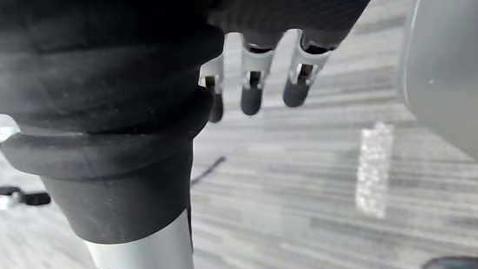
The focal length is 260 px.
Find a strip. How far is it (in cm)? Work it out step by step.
Position in the image: (374, 168)
Endpoints: (369, 216), (379, 121)
Apparent span = √((379 - 369)² + (216 - 121)²) = 96 px
True span ≈ 20.8 cm
Distance = focal length × true span / apparent span = 260 × 20.8 / 96 = 56.3 cm
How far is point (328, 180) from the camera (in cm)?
63.8
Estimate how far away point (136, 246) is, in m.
0.07
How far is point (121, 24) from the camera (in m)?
0.05
